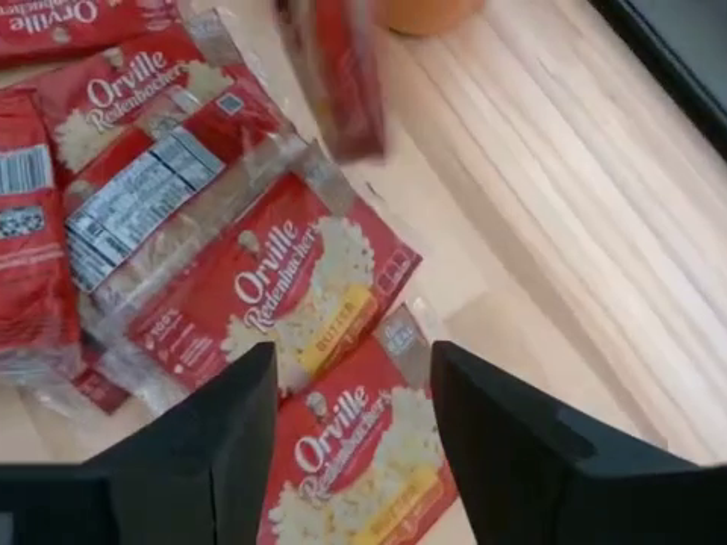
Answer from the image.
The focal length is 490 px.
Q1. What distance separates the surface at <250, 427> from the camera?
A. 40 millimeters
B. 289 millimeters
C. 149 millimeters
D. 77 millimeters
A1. D.

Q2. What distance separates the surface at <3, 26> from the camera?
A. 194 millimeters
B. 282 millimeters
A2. B.

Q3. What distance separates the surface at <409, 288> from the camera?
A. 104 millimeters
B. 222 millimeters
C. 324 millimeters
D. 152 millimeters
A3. C.

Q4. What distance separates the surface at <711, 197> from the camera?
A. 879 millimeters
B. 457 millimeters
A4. B.

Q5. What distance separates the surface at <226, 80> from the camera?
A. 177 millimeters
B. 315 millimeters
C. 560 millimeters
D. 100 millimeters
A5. B.

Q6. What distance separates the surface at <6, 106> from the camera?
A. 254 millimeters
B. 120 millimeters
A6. A.

